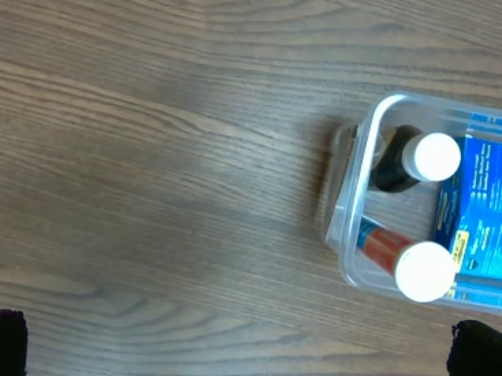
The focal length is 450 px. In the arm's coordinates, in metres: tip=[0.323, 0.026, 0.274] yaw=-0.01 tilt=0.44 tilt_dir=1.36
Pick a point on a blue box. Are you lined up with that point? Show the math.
Blue box: pixel (495, 193)
Spot straight below the gripper: (204, 209)
Offset right in the image ≈ 0.233 m
Offset up in the image ≈ 0.016 m
Image right, in the arm's axes = (cos(yaw), sin(yaw)) = (cos(-0.01), sin(-0.01)) = (1.000, -0.010)
Image up, in the arm's axes = (-sin(yaw), cos(yaw)) = (0.010, 1.000)
Move = offset right × image right + offset up × image up = 0.233 × (1.000, -0.010) + 0.016 × (0.010, 1.000) = (0.233, 0.014) m
New position = tip + move = (0.323, 0.026) + (0.233, 0.014) = (0.556, 0.040) m
Distance to move = √(0.233² + 0.014²) = 0.233 m
Lined up (within 0.02 m)? 0.233 ≥ 0.02, so no
